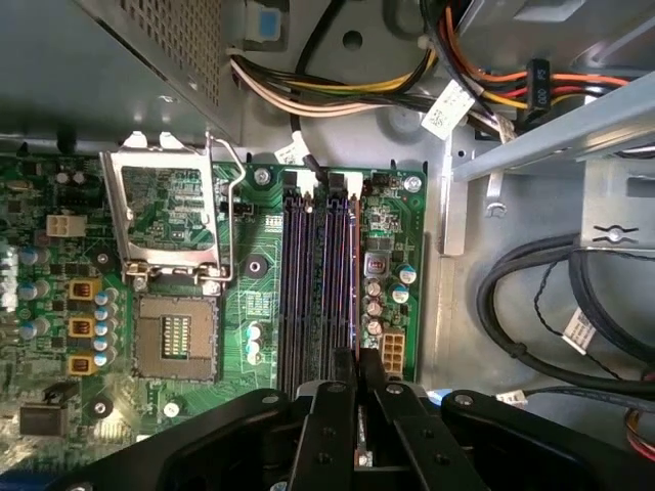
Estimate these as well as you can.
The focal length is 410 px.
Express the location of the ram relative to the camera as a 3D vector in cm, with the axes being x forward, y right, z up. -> (18.1, 1.2, -1.2)
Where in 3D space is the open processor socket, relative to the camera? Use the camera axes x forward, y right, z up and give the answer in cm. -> (19.8, -7.6, -4.3)
